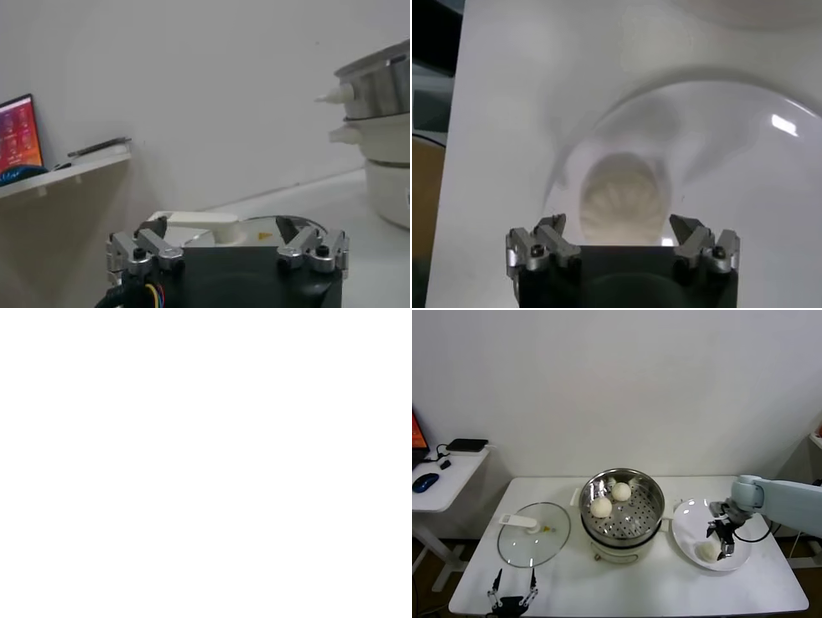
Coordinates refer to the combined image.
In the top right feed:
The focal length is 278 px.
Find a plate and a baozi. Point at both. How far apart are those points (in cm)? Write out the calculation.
Plate: at (770, 192), depth ≈ 26.6 cm
Baozi: at (621, 202), depth ≈ 25.1 cm
Difference across the image ≈ 14.5 cm
Depth difference = 26.6 − 25.1 = 1.5 cm
Total distance = √(difference across the image² + depth difference²) = √(14.5² + 1.5²) = 14.6 cm
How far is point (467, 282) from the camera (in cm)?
28.4
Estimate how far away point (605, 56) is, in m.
0.290
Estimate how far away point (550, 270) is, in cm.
14.2
